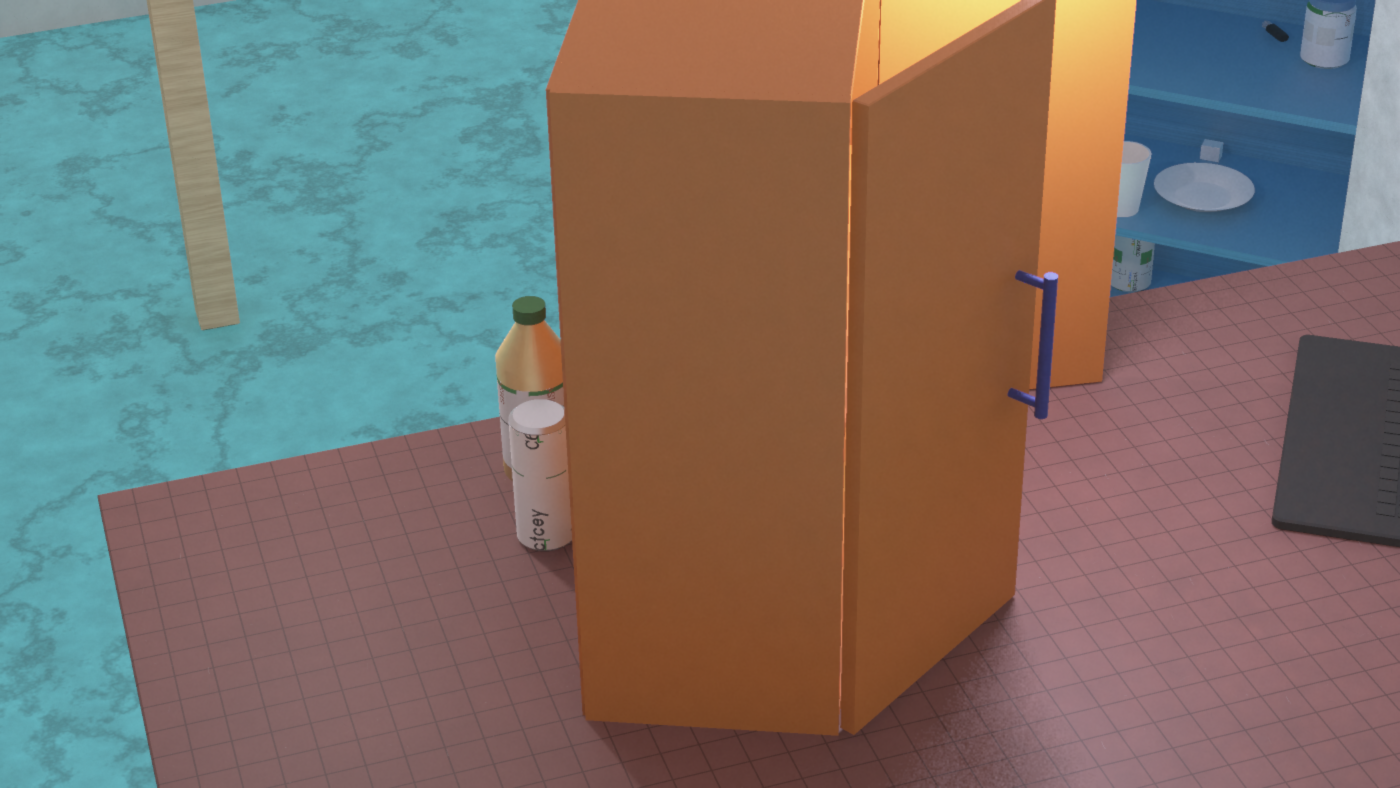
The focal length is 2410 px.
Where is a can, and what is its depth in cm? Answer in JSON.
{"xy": [540, 474], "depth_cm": 210.9}
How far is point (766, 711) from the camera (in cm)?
194.4
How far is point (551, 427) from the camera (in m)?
2.089
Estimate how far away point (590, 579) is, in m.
1.889
